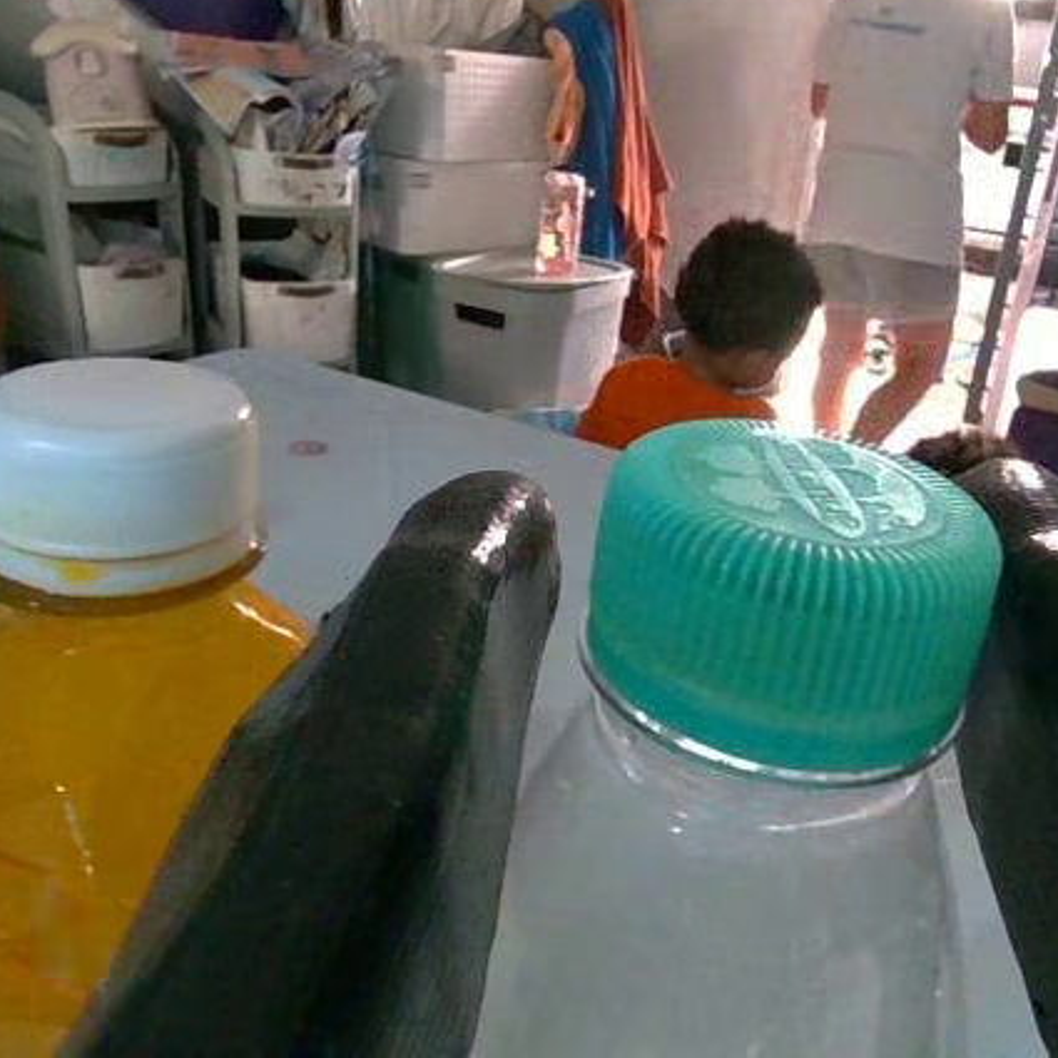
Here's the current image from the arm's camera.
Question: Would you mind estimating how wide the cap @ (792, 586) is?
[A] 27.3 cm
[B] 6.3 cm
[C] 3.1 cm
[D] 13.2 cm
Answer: [C] 3.1 cm

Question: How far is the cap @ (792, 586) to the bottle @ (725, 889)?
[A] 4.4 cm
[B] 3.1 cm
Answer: [B] 3.1 cm

